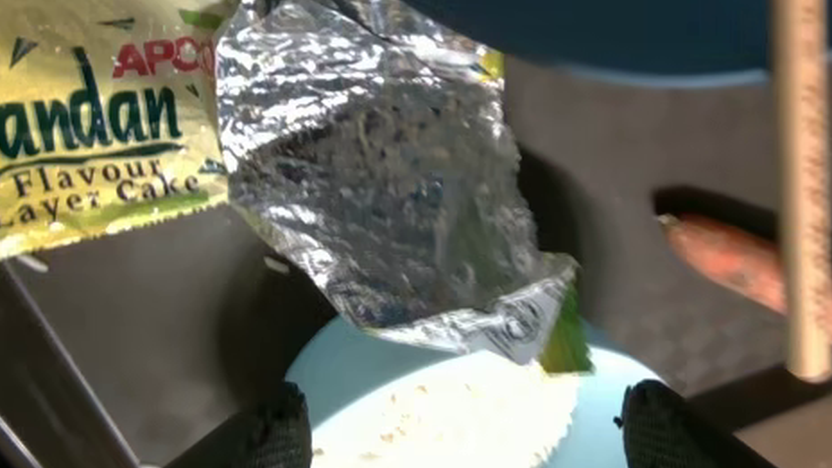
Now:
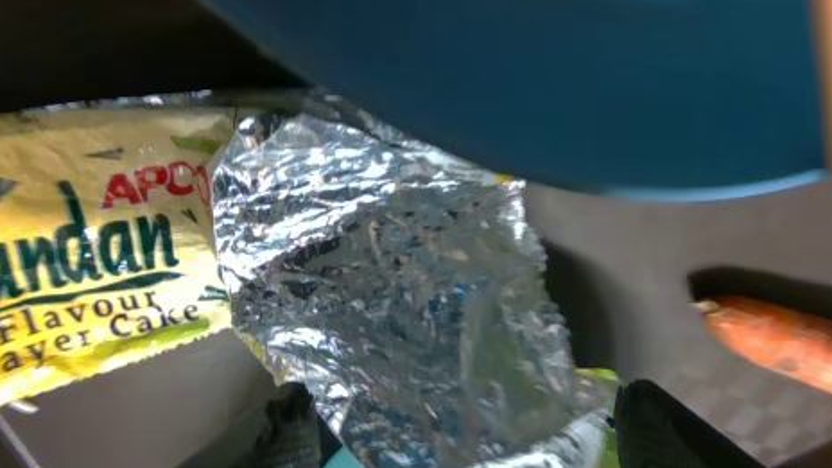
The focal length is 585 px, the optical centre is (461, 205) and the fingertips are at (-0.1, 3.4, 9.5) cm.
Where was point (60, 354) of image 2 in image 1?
[71, 212]
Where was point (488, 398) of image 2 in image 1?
[459, 276]
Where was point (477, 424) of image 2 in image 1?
[448, 295]
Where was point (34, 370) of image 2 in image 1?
[49, 224]
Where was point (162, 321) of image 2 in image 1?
[164, 190]
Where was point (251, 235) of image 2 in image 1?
[248, 117]
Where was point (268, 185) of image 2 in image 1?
[266, 70]
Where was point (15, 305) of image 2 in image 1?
[31, 163]
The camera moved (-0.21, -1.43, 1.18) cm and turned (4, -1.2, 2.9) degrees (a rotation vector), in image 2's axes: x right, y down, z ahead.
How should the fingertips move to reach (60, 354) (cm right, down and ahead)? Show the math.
Same point in image 1: (71, 212)
Lens distortion: small
Corrected for the turn = (71, 212) rotated by (-4, 1.2, -2.9) degrees = (89, 272)
Parallax in y = 272 - 354 = -82 px
Pixels from centre = 272 - 205 = 67 px
Depth = (focal length * move down - pixels from centre * move ahead) / parallax = (585 * (-1.43) - 67 * 1.18) / (-82) = (-836.55 - 79.06) / (-82) = -915.61 / (-82) = 11.2 cm
Right of the camera = (x - centre x) * depth / focal length = (60 - 461) * 11.2 / 585 = -7.7 cm
Down from the camera = (y - centre y) * depth / focal length = (354 - 205) * 11.2 / 585 = 2.9 cm
From the fingertips = (right, down, depth) - fingertips = (-7.7, 2.9, 11.2) - (-0.1, 3.4, 9.5) = (-7.6, -0.5, 1.7) cm
Would closing now pinch that exact spot? no
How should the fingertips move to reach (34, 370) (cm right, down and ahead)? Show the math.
Same point in image 1: (49, 224)
Lens distortion: small
Corrected for the turn = (49, 224) rotated by (-4, 1.2, -2.9) degrees = (67, 285)
Parallax in y = 285 - 370 = -85 px
Pixels from centre = 285 - 205 = 80 px
Depth = (focal length * move down - pixels from centre * move ahead) / parallax = (585 * (-1.43) - 80 * 1.18) / (-85) = (-836.55 - 94.4) / (-85) = -930.95 / (-85) = 11.0 cm
Right of the camera = (x - centre x) * depth / focal length = (34 - 461) * 11.0 / 585 = -8.0 cm
Down from the camera = (y - centre y) * depth / focal length = (370 - 205) * 11.0 / 585 = 3.1 cm
From the fingertips = (right, down, depth) - fingertips = (-8.0, 3.1, 11.0) - (-0.1, 3.4, 9.5) = (-7.9, -0.3, 1.5) cm
Would closing now pinch that exact spot? no
